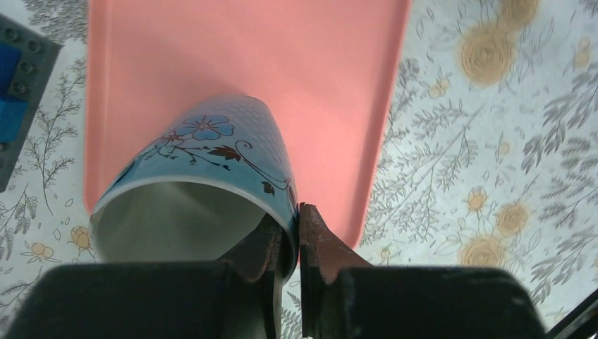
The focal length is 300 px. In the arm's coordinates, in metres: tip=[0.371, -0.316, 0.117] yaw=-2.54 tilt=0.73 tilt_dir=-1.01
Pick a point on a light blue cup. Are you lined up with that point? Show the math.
Light blue cup: at (205, 162)
Spot straight below the gripper: (292, 177)
Error right in the picture ≈ -0.033 m
Error up in the picture ≈ 0.028 m
Picture right, in the arm's axes = (cos(yaw), sin(yaw)) = (cos(-2.54), sin(-2.54)) = (-0.824, -0.566)
Picture up, in the arm's axes = (-sin(yaw), cos(yaw)) = (0.566, -0.824)
Move = error right · picture right + error up · picture up = -0.033 · (-0.824, -0.566) + 0.028 · (0.566, -0.824) = (0.043, -0.004) m
New position = tip + move = (0.371, -0.316) + (0.043, -0.004) = (0.414, -0.320) m
Length of the move = √(0.043² + (-0.004)²) = 0.043 m
Lined up (within 0.02 m)? 0.043 ≥ 0.02, so no
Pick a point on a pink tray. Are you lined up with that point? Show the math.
Pink tray: at (247, 57)
Spot straight below the gripper: (292, 177)
Error right in the picture ≈ -0.034 m
Error up in the picture ≈ 0.092 m
Picture right, in the arm's axes = (cos(yaw), sin(yaw)) = (cos(-2.54), sin(-2.54)) = (-0.824, -0.566)
Picture up, in the arm's axes = (-sin(yaw), cos(yaw)) = (0.566, -0.824)
Move = error right · picture right + error up · picture up = -0.034 · (-0.824, -0.566) + 0.092 · (0.566, -0.824) = (0.080, -0.057) m
New position = tip + move = (0.371, -0.316) + (0.080, -0.057) = (0.451, -0.373) m
Length of the move = √(0.080² + (-0.057)²) = 0.098 m
Lined up (within 0.02 m)? 0.098 ≥ 0.02, so no
